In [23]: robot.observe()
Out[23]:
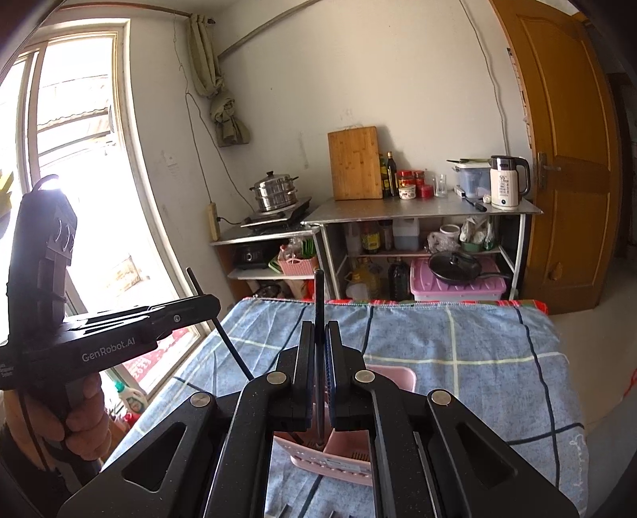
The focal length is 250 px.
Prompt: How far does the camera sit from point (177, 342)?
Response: 1.54 m

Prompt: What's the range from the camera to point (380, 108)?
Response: 1.19 m

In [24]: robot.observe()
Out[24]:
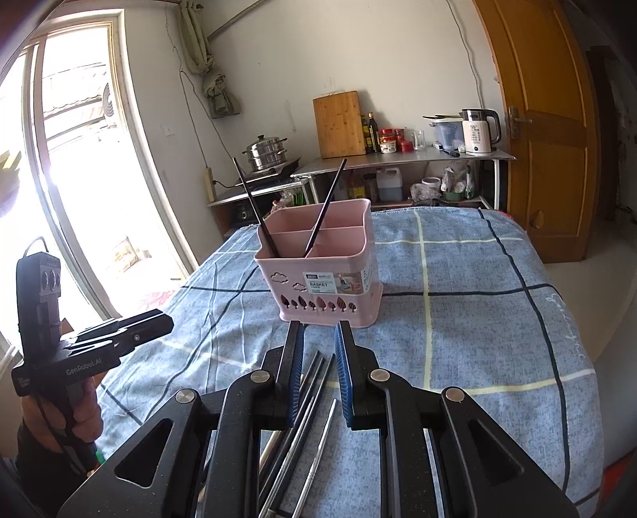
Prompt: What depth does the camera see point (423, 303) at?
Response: 0.31 m

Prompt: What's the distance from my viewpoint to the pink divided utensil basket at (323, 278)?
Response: 0.29 m

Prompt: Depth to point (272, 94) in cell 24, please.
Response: 1.40 m

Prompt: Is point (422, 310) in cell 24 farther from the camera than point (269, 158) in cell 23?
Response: no

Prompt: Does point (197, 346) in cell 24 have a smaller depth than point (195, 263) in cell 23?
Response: yes

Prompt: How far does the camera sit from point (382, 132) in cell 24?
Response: 1.32 m

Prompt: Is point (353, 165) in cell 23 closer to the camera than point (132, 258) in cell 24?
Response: yes

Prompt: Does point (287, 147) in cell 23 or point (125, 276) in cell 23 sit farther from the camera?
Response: point (125, 276) in cell 23

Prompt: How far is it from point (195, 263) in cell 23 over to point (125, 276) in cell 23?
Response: 2.85 m

